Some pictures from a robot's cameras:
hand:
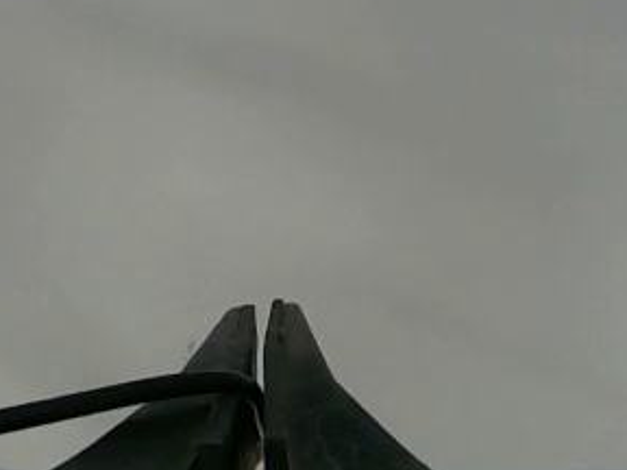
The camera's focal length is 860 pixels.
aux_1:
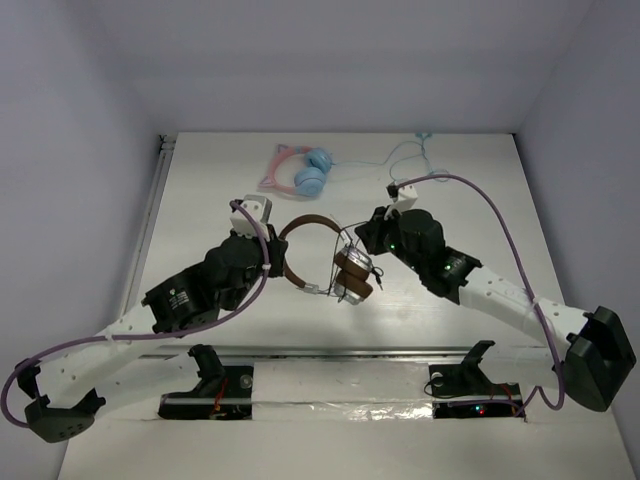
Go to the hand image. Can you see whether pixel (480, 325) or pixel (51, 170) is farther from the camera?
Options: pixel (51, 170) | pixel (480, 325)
pixel (51, 170)
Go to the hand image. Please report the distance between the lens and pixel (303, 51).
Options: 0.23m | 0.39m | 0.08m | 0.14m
0.39m
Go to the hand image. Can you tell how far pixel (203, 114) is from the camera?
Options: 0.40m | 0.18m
0.40m
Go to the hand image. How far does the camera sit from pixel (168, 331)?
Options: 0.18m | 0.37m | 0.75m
0.37m
